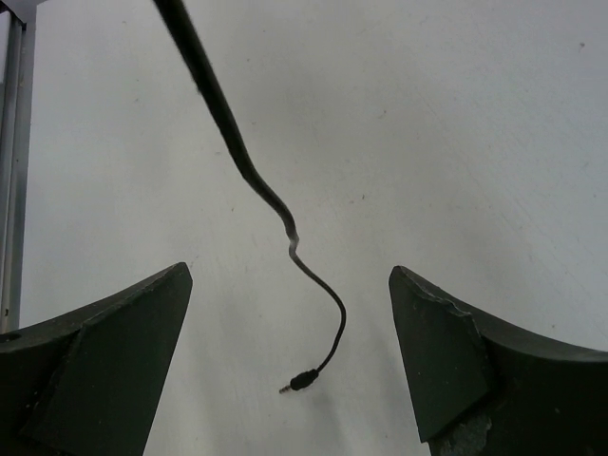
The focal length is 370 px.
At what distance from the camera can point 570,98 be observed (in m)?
0.290

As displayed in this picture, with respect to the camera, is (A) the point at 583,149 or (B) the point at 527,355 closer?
(B) the point at 527,355

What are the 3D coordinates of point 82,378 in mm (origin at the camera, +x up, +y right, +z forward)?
(-31, -47, 78)

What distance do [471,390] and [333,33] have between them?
1.293 ft

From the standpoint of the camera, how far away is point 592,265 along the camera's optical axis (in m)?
0.232

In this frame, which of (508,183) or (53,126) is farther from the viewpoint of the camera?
(53,126)

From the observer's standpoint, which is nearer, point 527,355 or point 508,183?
point 527,355

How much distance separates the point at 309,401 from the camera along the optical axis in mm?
232

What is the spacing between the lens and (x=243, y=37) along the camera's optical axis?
421 millimetres

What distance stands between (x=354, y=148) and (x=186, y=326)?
0.640ft

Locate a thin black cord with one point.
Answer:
[288,222]

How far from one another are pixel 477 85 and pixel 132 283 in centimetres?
33.4

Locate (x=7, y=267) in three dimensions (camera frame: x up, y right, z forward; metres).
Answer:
(-0.031, -0.277, 0.343)

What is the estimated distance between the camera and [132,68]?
442 millimetres

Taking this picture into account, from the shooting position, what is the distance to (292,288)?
0.269 meters

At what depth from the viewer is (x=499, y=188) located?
26.9cm

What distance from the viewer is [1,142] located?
446 millimetres

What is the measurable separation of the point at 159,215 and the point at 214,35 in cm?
24.4
